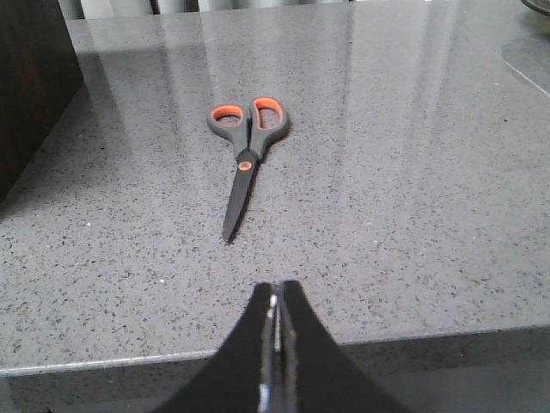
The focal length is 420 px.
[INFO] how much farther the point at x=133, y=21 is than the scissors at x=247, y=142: 12.3 inches
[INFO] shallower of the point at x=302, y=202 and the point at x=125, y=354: The point at x=125, y=354
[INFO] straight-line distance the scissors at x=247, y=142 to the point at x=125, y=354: 8.0 inches
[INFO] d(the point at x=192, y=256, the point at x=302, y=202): 3.6 inches
